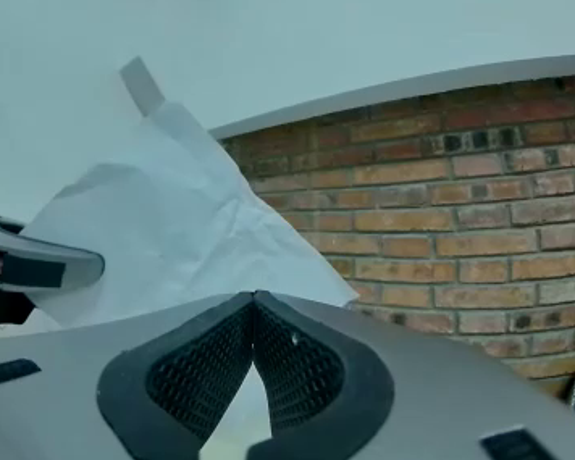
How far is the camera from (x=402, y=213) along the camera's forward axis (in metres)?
0.573

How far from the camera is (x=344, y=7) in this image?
0.454 meters

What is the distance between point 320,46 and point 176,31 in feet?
1.794

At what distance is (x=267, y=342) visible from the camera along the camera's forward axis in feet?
0.332

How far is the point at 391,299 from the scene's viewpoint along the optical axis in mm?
585

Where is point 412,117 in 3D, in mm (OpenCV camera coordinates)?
(324, -268, 548)

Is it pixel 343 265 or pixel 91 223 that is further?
pixel 343 265

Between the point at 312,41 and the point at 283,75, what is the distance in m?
0.117

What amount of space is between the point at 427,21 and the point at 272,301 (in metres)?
0.623

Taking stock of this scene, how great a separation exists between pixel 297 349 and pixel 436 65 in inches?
21.82

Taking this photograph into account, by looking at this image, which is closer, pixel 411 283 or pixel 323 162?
pixel 411 283

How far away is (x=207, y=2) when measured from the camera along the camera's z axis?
68.4cm

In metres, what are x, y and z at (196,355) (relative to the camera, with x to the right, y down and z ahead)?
(-0.028, 0.042, 0.074)

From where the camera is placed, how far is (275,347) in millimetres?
96

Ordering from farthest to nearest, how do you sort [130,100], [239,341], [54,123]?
[130,100]
[54,123]
[239,341]

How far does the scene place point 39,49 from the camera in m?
0.357

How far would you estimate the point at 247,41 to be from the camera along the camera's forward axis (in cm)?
59.2

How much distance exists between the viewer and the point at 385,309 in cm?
59.2

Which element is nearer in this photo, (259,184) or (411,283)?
(411,283)

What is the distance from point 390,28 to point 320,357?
62.7cm

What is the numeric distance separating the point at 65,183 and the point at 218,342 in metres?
0.763

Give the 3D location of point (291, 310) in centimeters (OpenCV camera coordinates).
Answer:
(0.2, 3.1, 9.5)

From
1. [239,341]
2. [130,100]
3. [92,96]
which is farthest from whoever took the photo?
[130,100]
